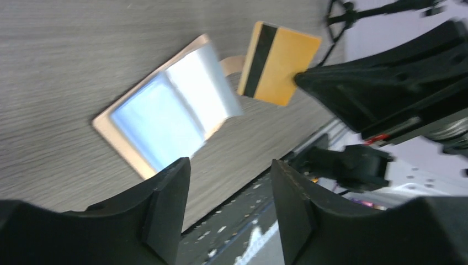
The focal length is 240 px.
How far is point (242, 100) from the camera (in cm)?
34.7
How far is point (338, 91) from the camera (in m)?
0.21
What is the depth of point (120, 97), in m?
0.22
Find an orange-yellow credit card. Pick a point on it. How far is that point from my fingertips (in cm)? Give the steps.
Where the fingertips would meet: pixel (228, 162), depth: about 14.9 cm
Orange-yellow credit card: pixel (281, 52), depth: about 19.9 cm
Forward = object depth - fingertip depth = 19.9 - 14.9 = 5.0 cm
Right of the fingertips: about 4.3 cm
Down from the fingertips: about -8.6 cm
Total distance = sqrt(forward^2 + right^2 + down^2) = sqrt(5.0^2 + 4.3^2 + (-8.6)^2) = 10.8 cm
